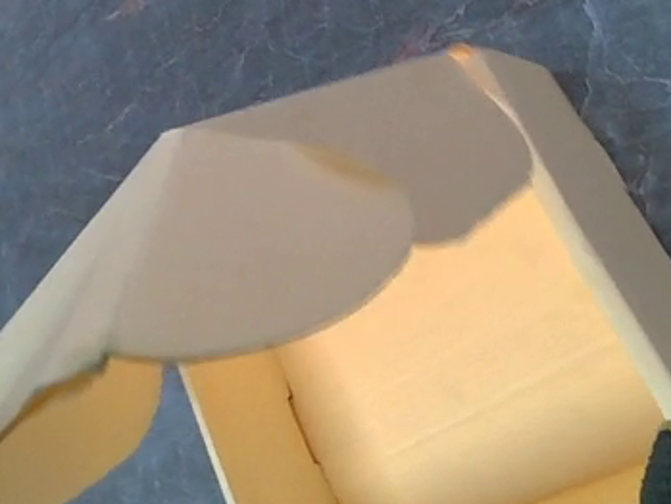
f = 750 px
Is the fingertip distance to the cardboard at pixel (435,372) shorter than 300 mm? Yes or no?
=> yes
